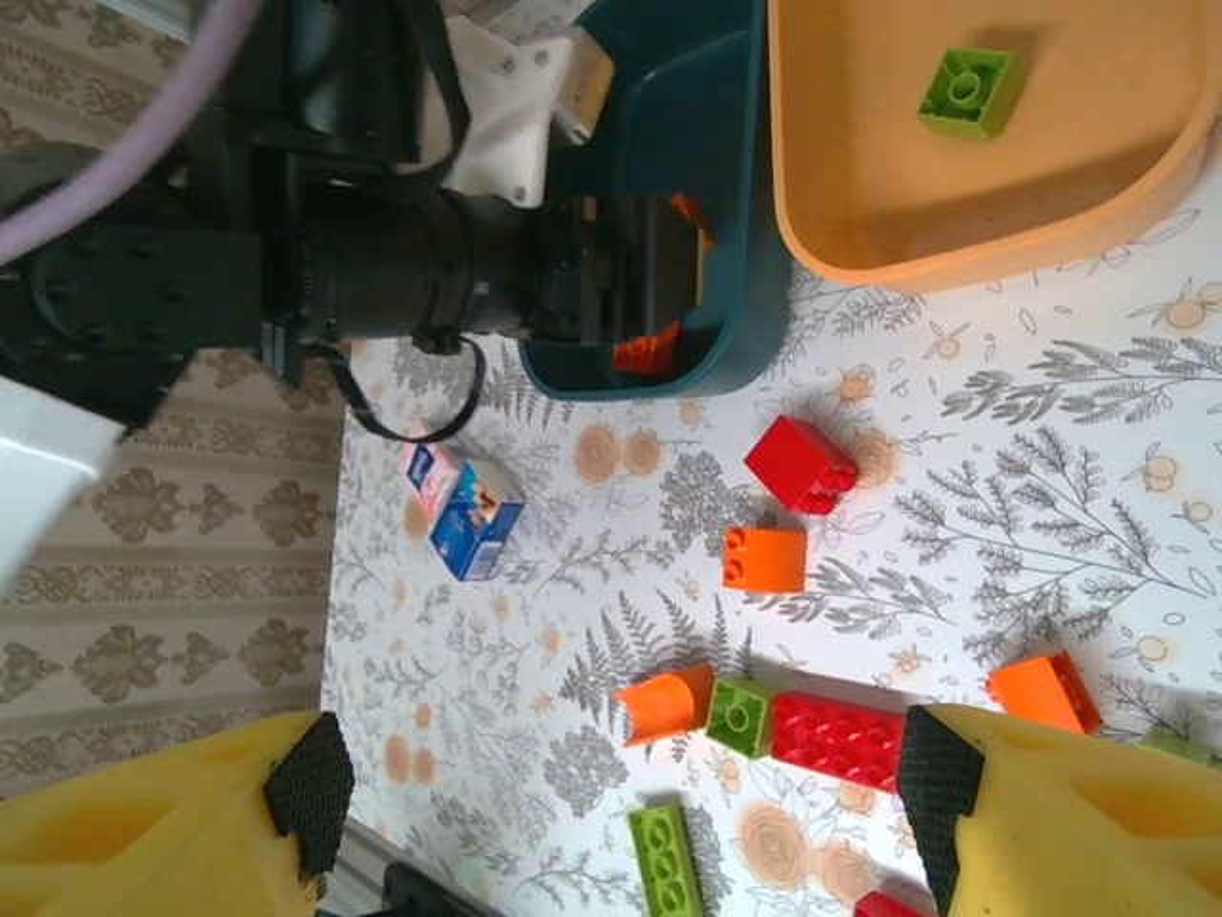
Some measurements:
From the camera's view, the space between the worktop @ (1070,459) and the loose bricks @ (804,465) lies on which side of the loose bricks @ (804,465), left or right?
Answer: Right.
Tallying items from right to left across the image, does the loose bricks @ (804,465) get tallied before the worktop @ (1070,459)?
Answer: No.
